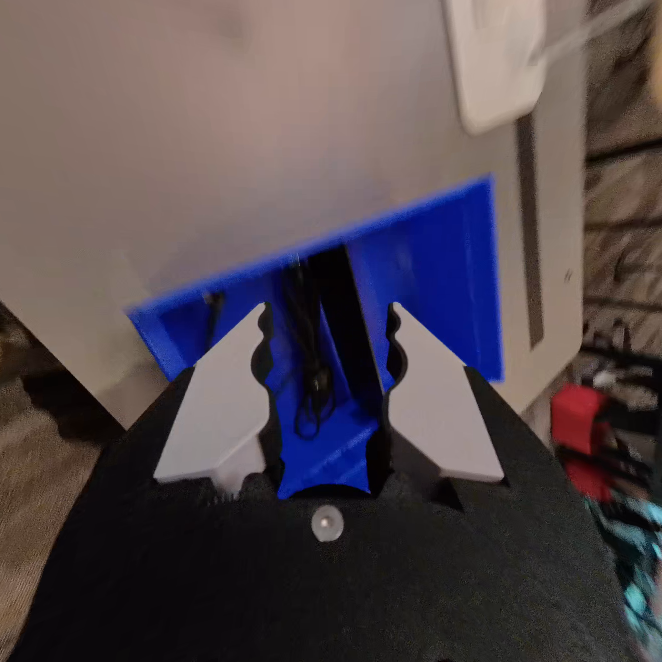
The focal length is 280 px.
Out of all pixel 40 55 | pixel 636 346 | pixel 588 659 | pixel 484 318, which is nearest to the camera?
pixel 588 659

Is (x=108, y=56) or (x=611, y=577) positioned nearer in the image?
(x=611, y=577)

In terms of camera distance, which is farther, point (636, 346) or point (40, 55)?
point (636, 346)

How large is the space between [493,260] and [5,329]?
17.47 inches

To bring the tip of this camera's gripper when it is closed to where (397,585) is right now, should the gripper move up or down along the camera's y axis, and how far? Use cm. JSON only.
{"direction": "down", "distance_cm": 5.4}

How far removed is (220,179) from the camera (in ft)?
0.753

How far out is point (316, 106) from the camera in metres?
0.253

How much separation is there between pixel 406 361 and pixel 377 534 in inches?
2.18

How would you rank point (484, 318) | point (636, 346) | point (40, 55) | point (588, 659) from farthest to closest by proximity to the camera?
point (636, 346)
point (484, 318)
point (40, 55)
point (588, 659)

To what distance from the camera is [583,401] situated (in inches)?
84.16

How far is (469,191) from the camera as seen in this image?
0.249 m

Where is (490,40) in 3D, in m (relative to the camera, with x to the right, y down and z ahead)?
(0.185, -0.337, 0.322)

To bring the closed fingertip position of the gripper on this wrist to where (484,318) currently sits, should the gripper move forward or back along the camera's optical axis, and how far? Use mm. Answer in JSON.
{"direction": "forward", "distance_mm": 144}

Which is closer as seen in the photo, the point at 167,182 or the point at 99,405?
the point at 167,182

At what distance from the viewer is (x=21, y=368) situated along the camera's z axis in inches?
10.79

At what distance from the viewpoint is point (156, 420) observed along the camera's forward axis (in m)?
0.072

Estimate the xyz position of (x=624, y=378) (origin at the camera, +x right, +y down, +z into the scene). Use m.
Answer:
(2.270, 0.370, 2.150)

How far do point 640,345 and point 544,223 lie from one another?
4.020m

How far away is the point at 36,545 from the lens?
808 millimetres

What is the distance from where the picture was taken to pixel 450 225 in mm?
279

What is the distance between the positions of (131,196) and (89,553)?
23.4 cm

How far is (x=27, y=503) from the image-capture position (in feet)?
2.561

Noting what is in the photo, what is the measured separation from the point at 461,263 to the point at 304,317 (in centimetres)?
17.2

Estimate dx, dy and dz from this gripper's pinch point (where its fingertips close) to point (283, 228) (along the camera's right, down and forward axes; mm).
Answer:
(-45, -82, 110)

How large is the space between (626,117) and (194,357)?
304.1cm

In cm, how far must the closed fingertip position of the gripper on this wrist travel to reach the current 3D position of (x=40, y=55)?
23.5

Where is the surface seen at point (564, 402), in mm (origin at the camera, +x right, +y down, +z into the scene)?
(1836, 560, 2186)
